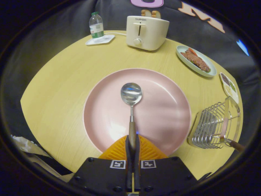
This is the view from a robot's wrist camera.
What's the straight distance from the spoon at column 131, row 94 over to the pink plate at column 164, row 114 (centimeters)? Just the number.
8.3
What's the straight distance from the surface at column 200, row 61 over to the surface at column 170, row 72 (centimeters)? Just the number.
14.2
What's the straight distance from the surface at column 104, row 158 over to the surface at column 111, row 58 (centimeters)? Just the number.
29.6
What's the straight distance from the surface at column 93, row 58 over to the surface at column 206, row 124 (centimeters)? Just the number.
38.9
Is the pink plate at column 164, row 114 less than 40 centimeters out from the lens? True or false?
True
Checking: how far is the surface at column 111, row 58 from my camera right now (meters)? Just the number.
0.263
